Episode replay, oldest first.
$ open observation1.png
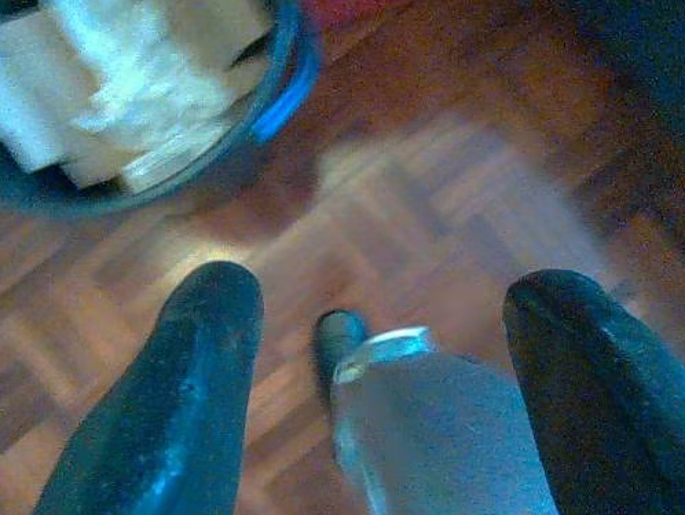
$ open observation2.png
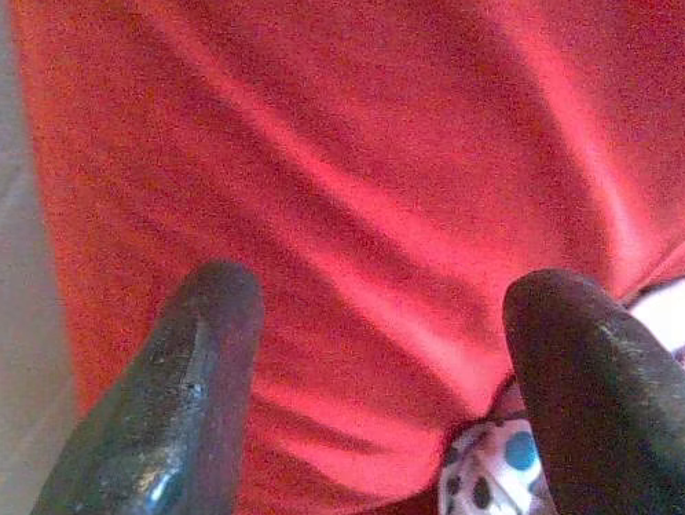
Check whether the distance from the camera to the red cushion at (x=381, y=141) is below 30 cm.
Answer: yes
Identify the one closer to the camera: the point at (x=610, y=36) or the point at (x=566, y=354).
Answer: the point at (x=566, y=354)
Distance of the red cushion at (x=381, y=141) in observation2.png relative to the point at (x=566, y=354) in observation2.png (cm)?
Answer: 7.8 cm
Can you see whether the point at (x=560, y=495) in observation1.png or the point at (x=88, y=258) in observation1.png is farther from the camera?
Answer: the point at (x=88, y=258) in observation1.png
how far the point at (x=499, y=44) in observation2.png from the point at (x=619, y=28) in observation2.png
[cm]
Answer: 3.4 cm
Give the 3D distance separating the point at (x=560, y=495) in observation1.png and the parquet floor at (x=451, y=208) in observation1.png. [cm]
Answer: 58.5 cm
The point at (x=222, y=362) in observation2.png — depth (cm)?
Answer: 7.1 cm
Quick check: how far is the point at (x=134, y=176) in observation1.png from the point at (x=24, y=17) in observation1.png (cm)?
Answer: 15.2 cm
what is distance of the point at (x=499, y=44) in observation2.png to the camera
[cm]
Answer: 12.8 cm
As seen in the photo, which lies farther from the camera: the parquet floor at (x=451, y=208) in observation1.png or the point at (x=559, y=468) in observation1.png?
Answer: the parquet floor at (x=451, y=208) in observation1.png
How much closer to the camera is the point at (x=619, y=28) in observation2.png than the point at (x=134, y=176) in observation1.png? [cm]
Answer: 30.7 cm
